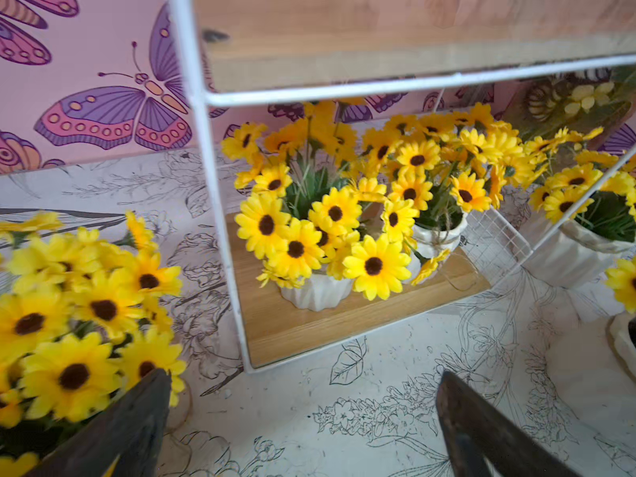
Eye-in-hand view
shift to point the jaws at the white sunflower pot near x=614, y=393: Right 26.5 cm, down 12.9 cm
fingertip approach offset of the white sunflower pot near x=614, y=393: 8.3 cm
hand lateral shift for the foliage pot near x=322, y=292: Right 1.7 cm
